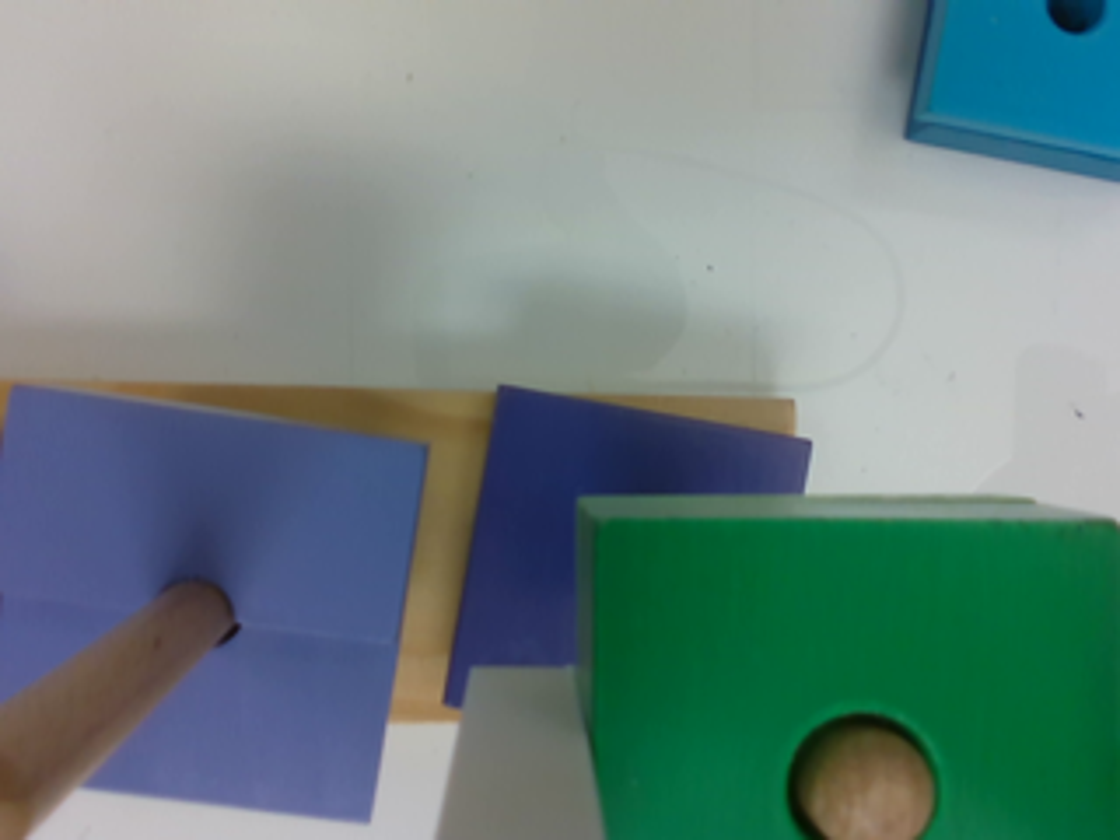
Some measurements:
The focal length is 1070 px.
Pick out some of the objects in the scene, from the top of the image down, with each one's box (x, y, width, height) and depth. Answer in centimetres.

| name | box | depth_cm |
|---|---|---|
| blue block | [906, 0, 214, 178] | 27.7 |
| blue block | [444, 388, 368, 319] | 25.5 |
| blue block | [0, 388, 427, 434] | 20.0 |

